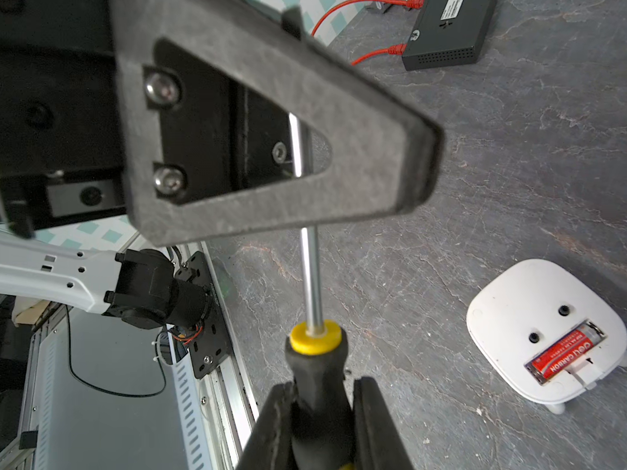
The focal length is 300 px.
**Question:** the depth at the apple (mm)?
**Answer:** I can't spot any apple.

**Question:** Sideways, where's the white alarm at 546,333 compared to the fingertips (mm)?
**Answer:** right: 171 mm

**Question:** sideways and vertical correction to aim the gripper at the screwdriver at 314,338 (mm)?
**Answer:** left: 3 mm and up: 28 mm

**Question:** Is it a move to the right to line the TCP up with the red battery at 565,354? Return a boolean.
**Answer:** true

